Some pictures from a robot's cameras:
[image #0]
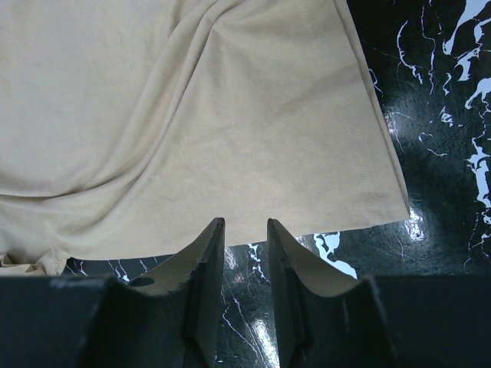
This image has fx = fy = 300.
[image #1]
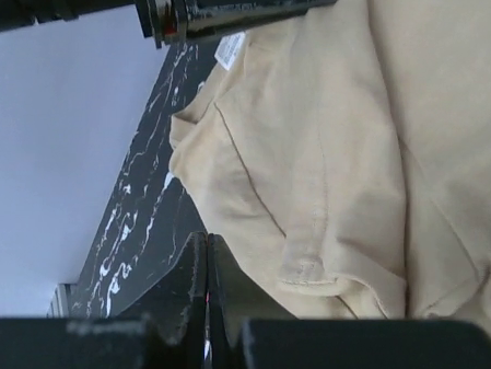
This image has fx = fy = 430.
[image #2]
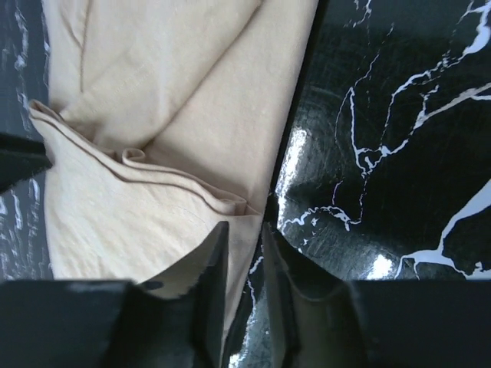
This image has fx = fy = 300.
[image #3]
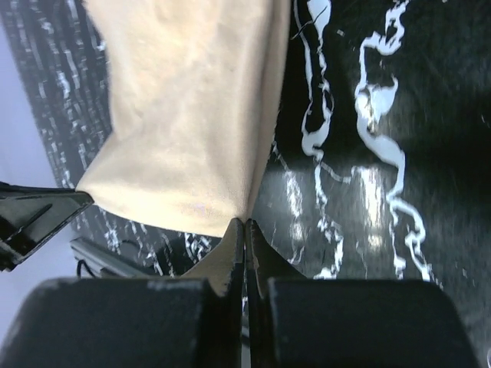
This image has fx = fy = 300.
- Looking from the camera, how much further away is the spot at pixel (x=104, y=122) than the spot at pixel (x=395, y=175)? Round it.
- approximately 23 cm
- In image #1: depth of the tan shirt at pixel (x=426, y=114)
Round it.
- approximately 20 cm
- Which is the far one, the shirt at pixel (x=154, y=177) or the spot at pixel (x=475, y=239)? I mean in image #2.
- the shirt at pixel (x=154, y=177)
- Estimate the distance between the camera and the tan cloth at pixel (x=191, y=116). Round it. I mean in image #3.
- approximately 22 cm
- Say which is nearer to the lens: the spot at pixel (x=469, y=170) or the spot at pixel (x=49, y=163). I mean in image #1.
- the spot at pixel (x=469, y=170)
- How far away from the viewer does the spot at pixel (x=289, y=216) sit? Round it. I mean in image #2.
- approximately 17 cm
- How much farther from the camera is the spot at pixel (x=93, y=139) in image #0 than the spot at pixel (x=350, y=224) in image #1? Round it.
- 11 cm
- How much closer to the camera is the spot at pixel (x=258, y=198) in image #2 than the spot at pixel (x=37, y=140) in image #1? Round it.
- 31 cm
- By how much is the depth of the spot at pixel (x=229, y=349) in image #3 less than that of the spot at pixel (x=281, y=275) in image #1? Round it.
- 16 cm
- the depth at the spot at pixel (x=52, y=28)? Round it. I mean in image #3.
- approximately 43 cm
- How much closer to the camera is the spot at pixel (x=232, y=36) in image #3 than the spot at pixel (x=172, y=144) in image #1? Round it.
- 19 cm
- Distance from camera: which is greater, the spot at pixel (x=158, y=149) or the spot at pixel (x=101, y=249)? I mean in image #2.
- the spot at pixel (x=101, y=249)
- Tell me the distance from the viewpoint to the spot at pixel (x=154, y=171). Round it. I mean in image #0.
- approximately 30 cm
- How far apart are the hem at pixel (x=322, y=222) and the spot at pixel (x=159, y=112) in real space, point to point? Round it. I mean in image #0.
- approximately 18 cm
